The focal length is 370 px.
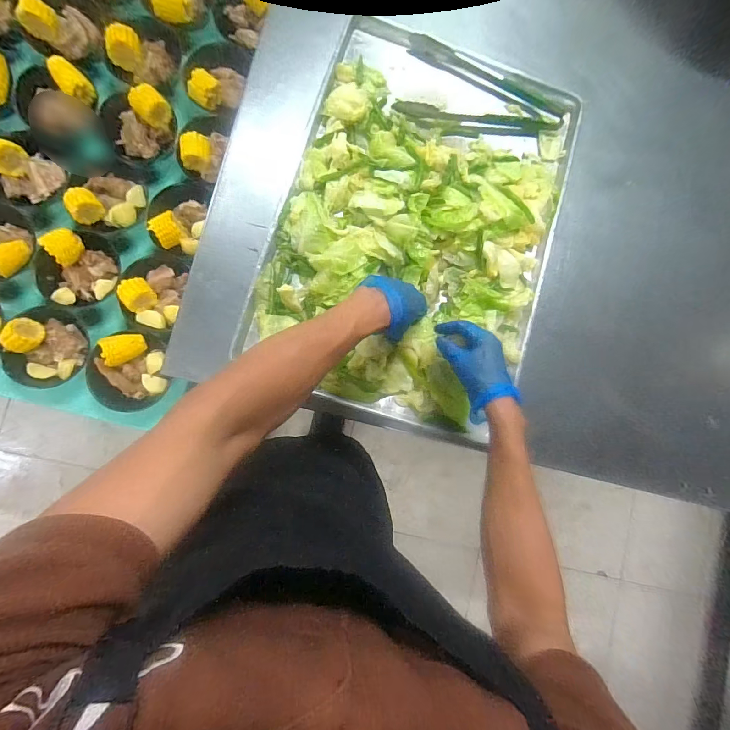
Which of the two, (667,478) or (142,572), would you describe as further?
(667,478)

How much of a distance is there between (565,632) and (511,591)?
0.185 ft

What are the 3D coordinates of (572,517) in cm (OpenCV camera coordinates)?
(89.1, 65.1, 158.4)

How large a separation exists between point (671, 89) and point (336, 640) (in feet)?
3.19

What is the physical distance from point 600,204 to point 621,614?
1.66 meters

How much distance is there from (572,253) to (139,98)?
817 mm

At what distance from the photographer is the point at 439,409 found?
0.59 meters

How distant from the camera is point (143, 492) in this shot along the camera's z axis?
8.70 inches

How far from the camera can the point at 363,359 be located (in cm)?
57.2

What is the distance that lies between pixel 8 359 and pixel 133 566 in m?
0.65

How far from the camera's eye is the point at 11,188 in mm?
659

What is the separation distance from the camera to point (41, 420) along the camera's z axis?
1.33m

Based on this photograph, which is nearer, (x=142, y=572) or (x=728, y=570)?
(x=142, y=572)

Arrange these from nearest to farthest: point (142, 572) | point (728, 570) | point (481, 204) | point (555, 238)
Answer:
1. point (142, 572)
2. point (481, 204)
3. point (555, 238)
4. point (728, 570)

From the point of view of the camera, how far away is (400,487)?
4.750 feet

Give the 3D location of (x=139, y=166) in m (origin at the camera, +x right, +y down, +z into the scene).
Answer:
(-0.431, -0.379, 0.706)

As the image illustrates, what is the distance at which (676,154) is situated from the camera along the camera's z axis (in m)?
0.67

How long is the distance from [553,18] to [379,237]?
570 millimetres

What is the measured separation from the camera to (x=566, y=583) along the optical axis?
154.8 centimetres

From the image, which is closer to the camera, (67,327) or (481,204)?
(481,204)

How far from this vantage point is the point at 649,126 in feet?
2.17

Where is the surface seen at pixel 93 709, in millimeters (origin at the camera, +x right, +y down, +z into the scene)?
(-101, 129, 138)

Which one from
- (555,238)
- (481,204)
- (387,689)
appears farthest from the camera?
(555,238)
